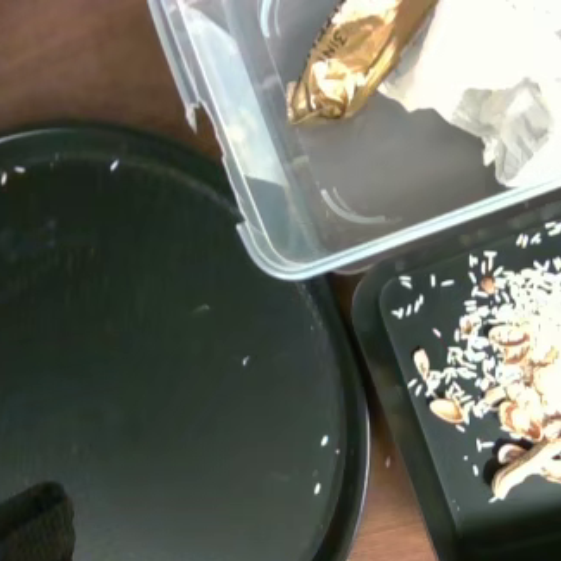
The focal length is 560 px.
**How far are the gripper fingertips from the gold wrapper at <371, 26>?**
25.6cm

